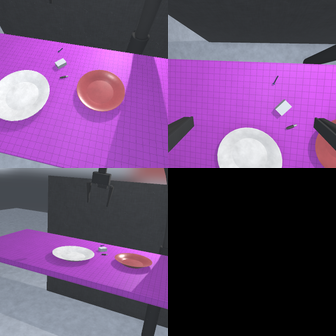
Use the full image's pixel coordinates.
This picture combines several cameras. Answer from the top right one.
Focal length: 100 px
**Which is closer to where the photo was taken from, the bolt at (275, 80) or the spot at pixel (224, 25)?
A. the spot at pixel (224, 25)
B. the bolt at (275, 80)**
B. the bolt at (275, 80)

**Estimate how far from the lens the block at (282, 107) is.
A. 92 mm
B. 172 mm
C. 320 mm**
C. 320 mm

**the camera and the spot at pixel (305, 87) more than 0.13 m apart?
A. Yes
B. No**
A. Yes

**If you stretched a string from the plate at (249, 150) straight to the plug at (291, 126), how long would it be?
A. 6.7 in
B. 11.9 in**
A. 6.7 in

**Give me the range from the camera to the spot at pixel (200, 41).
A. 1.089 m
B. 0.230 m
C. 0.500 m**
A. 1.089 m

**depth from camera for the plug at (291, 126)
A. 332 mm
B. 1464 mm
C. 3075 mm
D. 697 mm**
A. 332 mm

